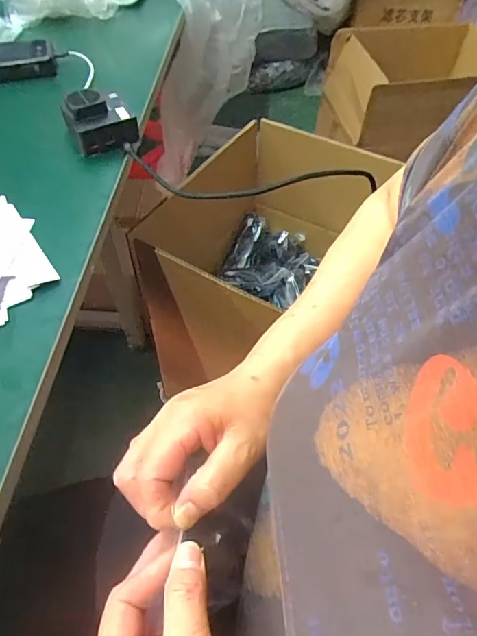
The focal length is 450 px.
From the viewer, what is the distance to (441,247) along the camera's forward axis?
17.6 centimetres

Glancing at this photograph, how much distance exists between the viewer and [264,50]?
2179 millimetres

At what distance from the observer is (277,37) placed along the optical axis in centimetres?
214.4

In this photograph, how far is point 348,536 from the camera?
183 mm

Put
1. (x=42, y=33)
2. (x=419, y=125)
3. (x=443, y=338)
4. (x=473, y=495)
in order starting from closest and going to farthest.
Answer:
1. (x=473, y=495)
2. (x=443, y=338)
3. (x=42, y=33)
4. (x=419, y=125)

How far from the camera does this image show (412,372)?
0.173 m

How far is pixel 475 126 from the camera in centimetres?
20.6

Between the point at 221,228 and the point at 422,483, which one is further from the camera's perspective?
the point at 221,228

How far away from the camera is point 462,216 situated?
172 mm

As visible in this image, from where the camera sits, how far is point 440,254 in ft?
0.579

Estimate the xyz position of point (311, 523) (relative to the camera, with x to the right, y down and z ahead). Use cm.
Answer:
(3.2, 9.0, 19.9)

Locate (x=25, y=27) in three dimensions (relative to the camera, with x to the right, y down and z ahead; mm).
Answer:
(-359, -489, 759)

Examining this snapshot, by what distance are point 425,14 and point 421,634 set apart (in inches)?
105.26

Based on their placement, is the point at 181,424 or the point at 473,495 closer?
the point at 473,495

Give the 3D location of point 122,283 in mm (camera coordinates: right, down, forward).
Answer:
(-286, -85, 1113)

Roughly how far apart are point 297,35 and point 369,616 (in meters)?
2.492

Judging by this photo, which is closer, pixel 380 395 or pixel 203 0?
pixel 380 395

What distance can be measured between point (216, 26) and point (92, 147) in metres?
0.606

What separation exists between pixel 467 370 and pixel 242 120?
233.5 centimetres

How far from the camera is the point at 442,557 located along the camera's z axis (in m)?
0.144

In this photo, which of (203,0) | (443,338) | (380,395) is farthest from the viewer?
(203,0)

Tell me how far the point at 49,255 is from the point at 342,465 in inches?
13.96

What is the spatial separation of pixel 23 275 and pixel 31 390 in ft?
0.388
